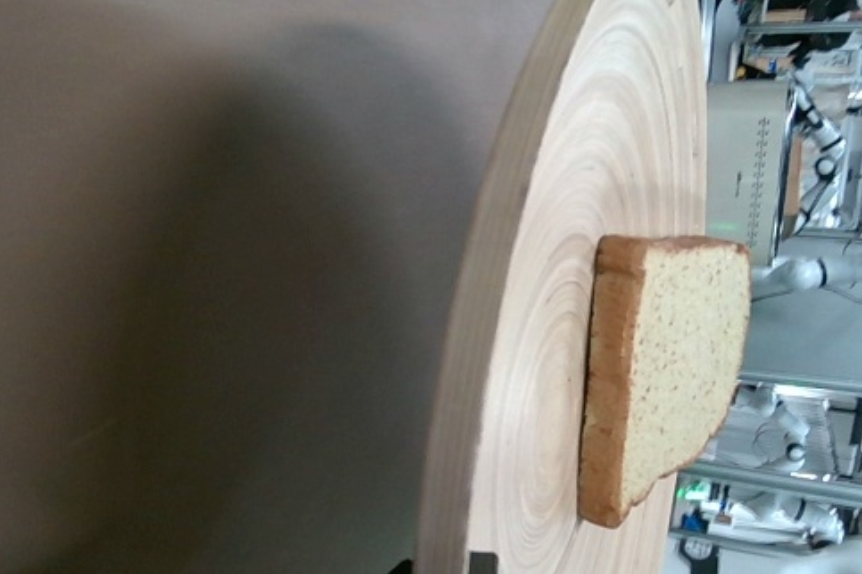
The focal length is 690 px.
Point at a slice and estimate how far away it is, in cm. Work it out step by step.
Location: (673, 296)
Endpoints: (656, 480), (676, 239)
Size in the image = sqrt((676 - 656)^2 + (480 - 239)^2) = 242 px
True size: about 9.4 cm
Depth = focal length * true size / size in the image = 690 * 9.4 / 242 = 26.8 cm
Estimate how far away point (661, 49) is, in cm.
23.2
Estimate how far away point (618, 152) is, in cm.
22.4
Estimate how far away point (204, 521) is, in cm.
19.2
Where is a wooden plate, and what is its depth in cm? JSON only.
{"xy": [602, 141], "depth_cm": 21.1}
